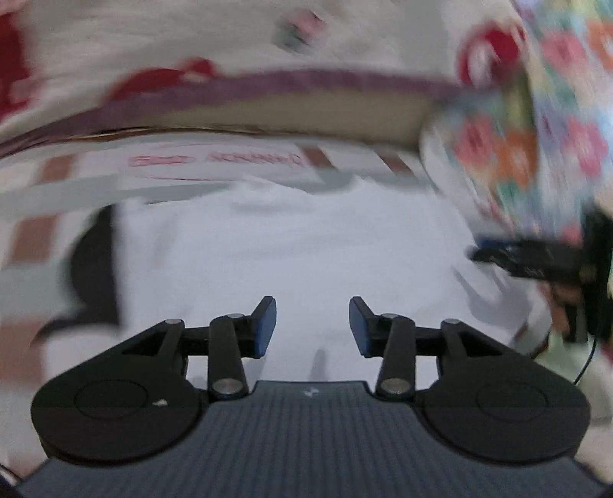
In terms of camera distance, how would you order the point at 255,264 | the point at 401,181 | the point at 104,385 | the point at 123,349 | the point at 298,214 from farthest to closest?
the point at 401,181 > the point at 298,214 > the point at 255,264 > the point at 123,349 > the point at 104,385

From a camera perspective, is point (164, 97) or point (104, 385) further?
point (164, 97)

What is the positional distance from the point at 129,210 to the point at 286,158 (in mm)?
248

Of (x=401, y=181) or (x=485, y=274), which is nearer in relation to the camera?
(x=485, y=274)

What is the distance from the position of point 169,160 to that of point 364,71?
0.364m

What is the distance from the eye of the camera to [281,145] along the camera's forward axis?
0.453 m

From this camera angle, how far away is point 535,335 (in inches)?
13.30

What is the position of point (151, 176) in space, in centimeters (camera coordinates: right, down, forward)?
(-19.8, -7.7, 31.5)

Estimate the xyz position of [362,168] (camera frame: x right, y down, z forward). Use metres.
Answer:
(0.094, -0.120, 0.484)

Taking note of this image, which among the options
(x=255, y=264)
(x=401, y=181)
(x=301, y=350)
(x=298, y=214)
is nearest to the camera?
(x=301, y=350)

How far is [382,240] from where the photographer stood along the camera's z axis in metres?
0.361

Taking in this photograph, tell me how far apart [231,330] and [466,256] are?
421 mm

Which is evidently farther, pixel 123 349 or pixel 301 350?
pixel 301 350

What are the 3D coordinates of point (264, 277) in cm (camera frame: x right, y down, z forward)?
(-4.2, 3.8, 26.6)

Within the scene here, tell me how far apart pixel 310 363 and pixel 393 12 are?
546 mm

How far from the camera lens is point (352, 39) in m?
0.401

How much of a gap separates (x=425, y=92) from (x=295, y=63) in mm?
278

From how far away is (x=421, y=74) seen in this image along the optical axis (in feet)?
1.543

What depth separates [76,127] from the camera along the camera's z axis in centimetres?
32.6

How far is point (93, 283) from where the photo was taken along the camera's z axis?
20.4cm

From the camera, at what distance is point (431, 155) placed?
0.611 metres

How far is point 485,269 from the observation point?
40.5 centimetres

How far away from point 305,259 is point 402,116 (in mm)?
447
